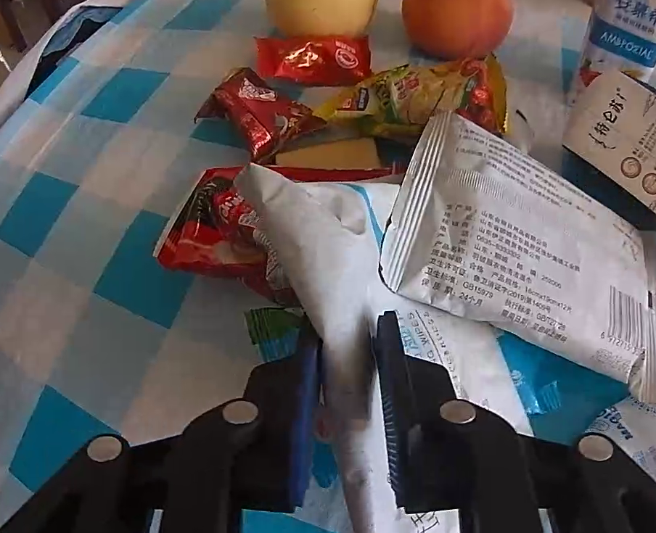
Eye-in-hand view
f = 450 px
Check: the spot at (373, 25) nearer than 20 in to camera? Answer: yes
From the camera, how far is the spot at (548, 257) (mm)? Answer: The camera is 157 mm from the spot at (548, 257).
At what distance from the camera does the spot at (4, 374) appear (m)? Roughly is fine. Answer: Estimated at 0.20 m.
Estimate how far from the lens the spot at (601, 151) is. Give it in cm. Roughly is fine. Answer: Maybe 19 cm.
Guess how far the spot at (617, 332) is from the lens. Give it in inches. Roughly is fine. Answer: Close to 6 in.
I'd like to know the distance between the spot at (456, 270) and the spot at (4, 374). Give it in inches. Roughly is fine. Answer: Looks like 9 in.
